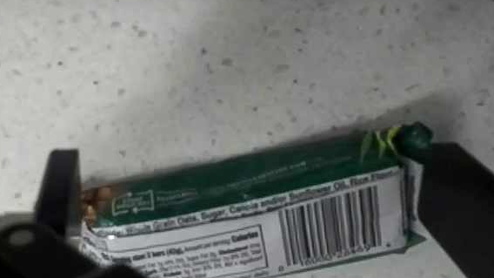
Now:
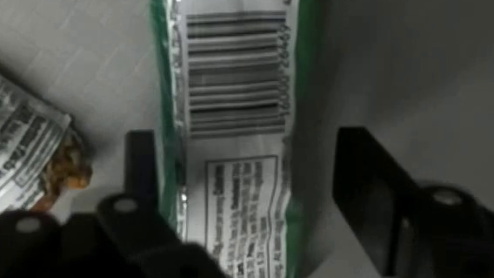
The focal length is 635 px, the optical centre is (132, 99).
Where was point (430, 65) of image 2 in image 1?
out of view
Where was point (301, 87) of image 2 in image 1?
out of view
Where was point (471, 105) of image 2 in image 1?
out of view
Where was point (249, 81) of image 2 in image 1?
out of view
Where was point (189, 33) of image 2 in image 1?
out of view
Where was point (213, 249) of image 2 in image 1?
out of view
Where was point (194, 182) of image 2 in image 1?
out of view
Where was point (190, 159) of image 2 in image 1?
out of view
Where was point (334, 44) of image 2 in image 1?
out of view
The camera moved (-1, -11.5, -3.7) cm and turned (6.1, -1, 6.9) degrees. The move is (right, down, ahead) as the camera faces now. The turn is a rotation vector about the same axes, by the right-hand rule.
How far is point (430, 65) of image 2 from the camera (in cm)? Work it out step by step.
Match in image 1: out of view, so can't triangulate
Depth by eye ≈ 19.0 cm
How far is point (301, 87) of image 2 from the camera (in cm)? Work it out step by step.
Match in image 1: out of view, so can't triangulate
Depth by eye ≈ 16.4 cm
